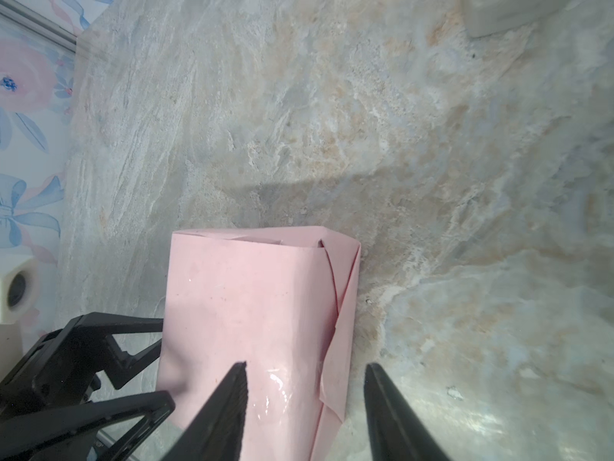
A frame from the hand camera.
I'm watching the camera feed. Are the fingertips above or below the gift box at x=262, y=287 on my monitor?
In the image, the fingertips are below the gift box at x=262, y=287.
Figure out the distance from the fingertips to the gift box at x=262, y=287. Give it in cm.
It's 6.6 cm.
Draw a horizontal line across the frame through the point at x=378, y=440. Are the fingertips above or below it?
The fingertips appear above the point at x=378, y=440 in the frame.
